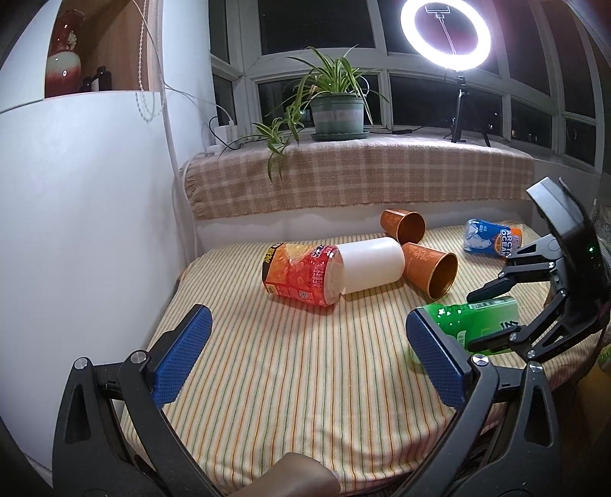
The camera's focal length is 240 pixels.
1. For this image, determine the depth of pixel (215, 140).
The camera is separated from pixel (215, 140) by 63.8 centimetres.
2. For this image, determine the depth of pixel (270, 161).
The camera is separated from pixel (270, 161) by 44.8 centimetres.
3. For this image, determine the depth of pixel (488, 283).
The camera is separated from pixel (488, 283) by 19.3 centimetres.
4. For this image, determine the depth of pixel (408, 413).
The camera is separated from pixel (408, 413) by 17.0 centimetres.
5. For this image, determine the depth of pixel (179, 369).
The camera is separated from pixel (179, 369) by 7.2 centimetres.
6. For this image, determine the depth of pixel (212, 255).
The camera is separated from pixel (212, 255) by 49.4 centimetres.
